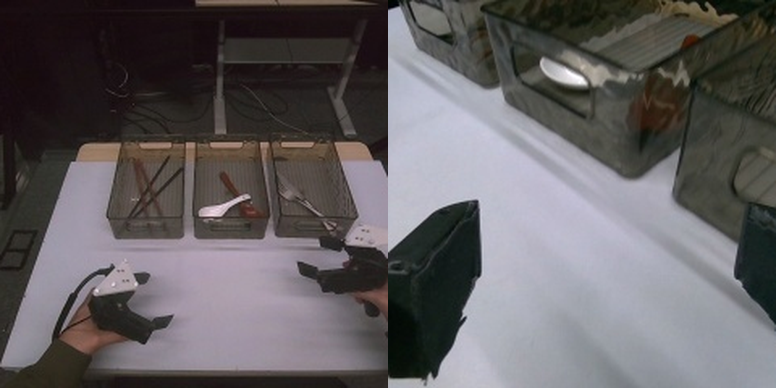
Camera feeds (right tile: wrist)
How far off is the point at (619,288) from whoever took this picture?
A. 0.18 meters B. 0.36 meters C. 0.74 meters D. 0.09 meters
Answer: A
How far off is the point at (741,322) from whoever took this picture?
A. 0.16 meters B. 0.26 meters
Answer: A
How far off is the point at (760,333) from whoever took this picture?
A. 0.61 meters B. 0.31 meters C. 1.19 meters D. 0.16 meters
Answer: D
How far off is the point at (505,113) from whoever took this picture?
A. 0.20 meters B. 0.29 meters
Answer: B
How far off is the point at (694,338) from whoever took this picture?
A. 0.04 meters B. 0.02 meters C. 0.07 meters D. 0.16 meters
Answer: D
How far off is the point at (726,288) from whoever took this picture?
A. 0.17 meters B. 0.30 meters
Answer: A
How far is the point at (505,113) located from the point at (760,333)?
A. 0.03 meters B. 0.06 meters C. 0.12 meters D. 0.23 meters
Answer: D
So how far away from us is the point at (679,277) in this picture?
A. 0.10 meters B. 0.18 meters
Answer: B
